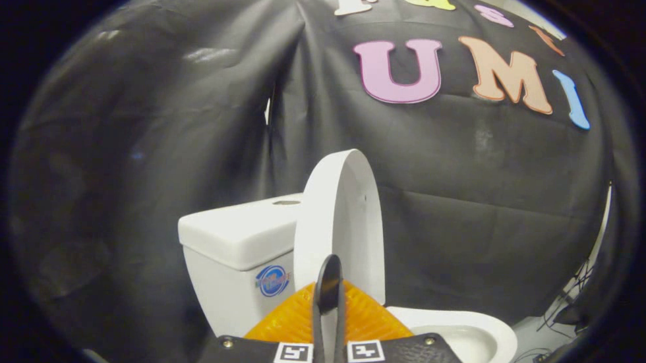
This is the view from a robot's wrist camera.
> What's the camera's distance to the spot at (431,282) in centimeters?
58.1
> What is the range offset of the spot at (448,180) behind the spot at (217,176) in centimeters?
9.3
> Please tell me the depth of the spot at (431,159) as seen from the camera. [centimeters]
61.2
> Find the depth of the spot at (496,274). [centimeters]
47.5
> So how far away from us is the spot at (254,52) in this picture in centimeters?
54.6
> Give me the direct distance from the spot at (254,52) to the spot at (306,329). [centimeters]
75.9
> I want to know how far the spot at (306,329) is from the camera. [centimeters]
7.8
